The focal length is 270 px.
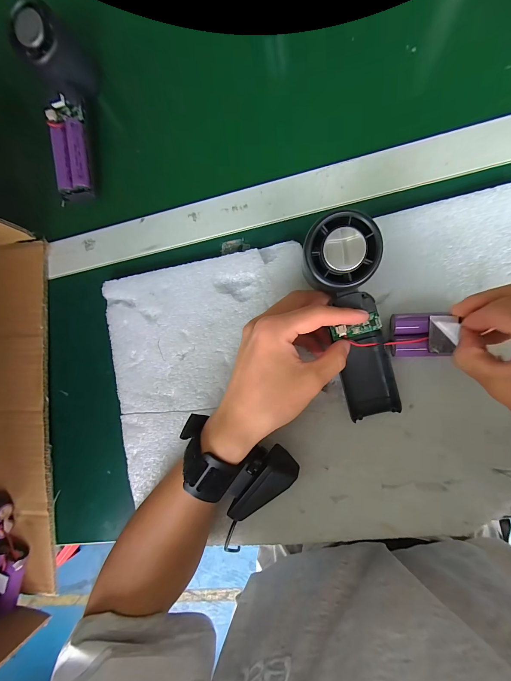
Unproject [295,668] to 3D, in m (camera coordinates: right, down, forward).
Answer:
(0.028, 0.226, 0.174)

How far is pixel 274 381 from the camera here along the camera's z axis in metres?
0.187

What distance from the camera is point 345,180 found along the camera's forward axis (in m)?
0.264

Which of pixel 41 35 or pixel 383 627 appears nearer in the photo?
pixel 383 627

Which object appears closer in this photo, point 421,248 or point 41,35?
point 421,248

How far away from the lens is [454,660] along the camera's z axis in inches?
5.60

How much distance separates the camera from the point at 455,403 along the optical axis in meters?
0.224

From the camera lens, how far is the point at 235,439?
0.631ft

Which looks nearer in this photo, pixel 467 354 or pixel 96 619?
pixel 467 354

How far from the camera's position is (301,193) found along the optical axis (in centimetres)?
27.1

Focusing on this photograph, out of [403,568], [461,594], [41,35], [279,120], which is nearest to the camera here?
[461,594]

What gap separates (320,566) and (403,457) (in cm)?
13.7

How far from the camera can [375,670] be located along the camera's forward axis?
14.5 cm

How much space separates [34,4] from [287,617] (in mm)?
589

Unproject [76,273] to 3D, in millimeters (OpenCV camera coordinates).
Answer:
(-207, -77, 330)

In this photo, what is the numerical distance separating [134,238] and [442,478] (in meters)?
0.380

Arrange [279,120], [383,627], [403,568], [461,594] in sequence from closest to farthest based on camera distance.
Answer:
[383,627] → [461,594] → [403,568] → [279,120]

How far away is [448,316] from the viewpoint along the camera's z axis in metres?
0.207

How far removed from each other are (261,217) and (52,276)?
0.245 meters

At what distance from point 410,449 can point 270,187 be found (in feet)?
0.904

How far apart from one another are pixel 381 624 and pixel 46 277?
43.9 centimetres

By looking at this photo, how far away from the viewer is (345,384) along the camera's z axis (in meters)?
0.229

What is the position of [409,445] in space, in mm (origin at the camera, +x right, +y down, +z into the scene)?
(135, 93, 230)
